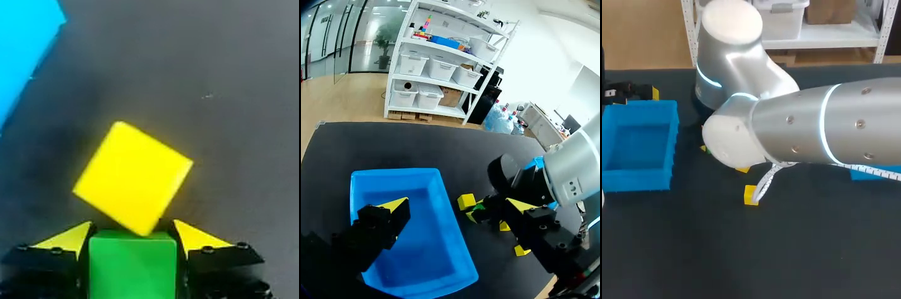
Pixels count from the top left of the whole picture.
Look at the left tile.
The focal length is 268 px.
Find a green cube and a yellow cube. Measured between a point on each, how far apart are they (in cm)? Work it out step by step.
Green cube: pixel (131, 275), depth ≈ 8.6 cm
Yellow cube: pixel (134, 177), depth ≈ 8.5 cm
Gap in the image plane ≈ 3.7 cm
Depth gap = 8.6 − 8.5 = 0.1 cm
Straight-line distance = √(gap in the image plane² + depth gap²) = √(3.7² + 0.1²) = 3.7 cm
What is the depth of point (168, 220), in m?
0.108
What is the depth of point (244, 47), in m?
0.122
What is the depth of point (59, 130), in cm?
12.2
